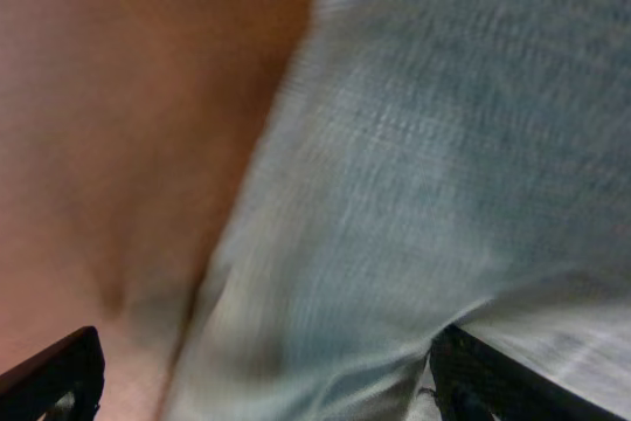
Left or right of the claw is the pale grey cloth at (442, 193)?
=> right
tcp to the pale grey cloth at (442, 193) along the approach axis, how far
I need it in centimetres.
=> 1.7 cm
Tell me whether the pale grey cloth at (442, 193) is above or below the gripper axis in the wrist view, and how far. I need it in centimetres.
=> 3.4 cm up
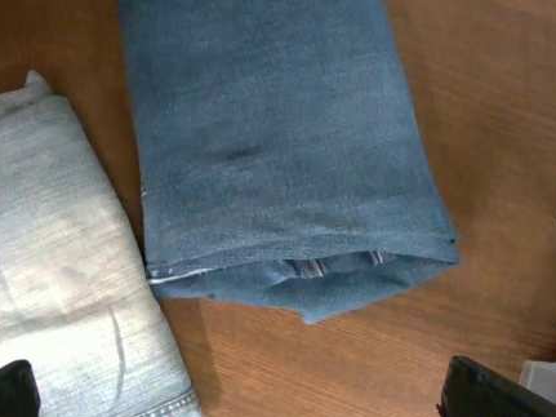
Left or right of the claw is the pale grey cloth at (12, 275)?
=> left
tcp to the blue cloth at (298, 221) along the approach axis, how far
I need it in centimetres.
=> 15.3 cm
